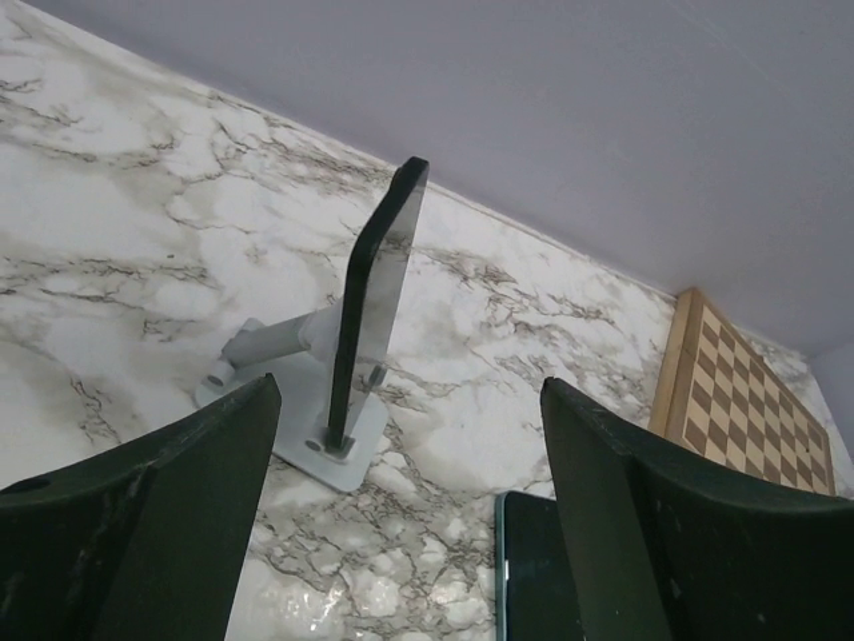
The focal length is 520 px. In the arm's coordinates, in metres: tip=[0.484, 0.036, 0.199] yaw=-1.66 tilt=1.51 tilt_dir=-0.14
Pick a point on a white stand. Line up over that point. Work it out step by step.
White stand: pixel (295, 350)
Spot straight below the gripper: (228, 528)
Gap right in the picture ~ -0.002 m
Gap up in the picture ~ 0.073 m
Picture right, in the arm's axes = (cos(yaw), sin(yaw)) = (cos(-1.66), sin(-1.66)) = (-0.089, -0.996)
Picture up, in the arm's axes = (-sin(yaw), cos(yaw)) = (0.996, -0.089)
Move = gap right * picture right + gap up * picture up = -0.002 * (-0.089, -0.996) + 0.073 * (0.996, -0.089) = (0.073, -0.005) m
New position = tip + move = (0.484, 0.036) + (0.073, -0.005) = (0.557, 0.031) m
Distance to move = sqrt(0.073**2 + (-0.005)**2) = 0.073 m
Already lined up (within 0.02 m)? 0.073 >= 0.02, so no
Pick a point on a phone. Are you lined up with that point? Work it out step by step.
Phone: pixel (535, 586)
Spot straight below the gripper: (228, 528)
Gap right in the picture ~ 0.206 m
Gap up in the picture ~ -0.012 m
Picture right, in the arm's axes = (cos(yaw), sin(yaw)) = (cos(-1.66), sin(-1.66)) = (-0.089, -0.996)
Picture up, in the arm's axes = (-sin(yaw), cos(yaw)) = (0.996, -0.089)
Move = gap right * picture right + gap up * picture up = 0.206 * (-0.089, -0.996) + (-0.012) * (0.996, -0.089) = (-0.030, -0.204) m
New position = tip + move = (0.484, 0.036) + (-0.030, -0.204) = (0.454, -0.168) m
Distance to move = sqrt((-0.030)**2 + (-0.204)**2) = 0.206 m
Lined up (within 0.02 m)? 0.206 >= 0.02, so no
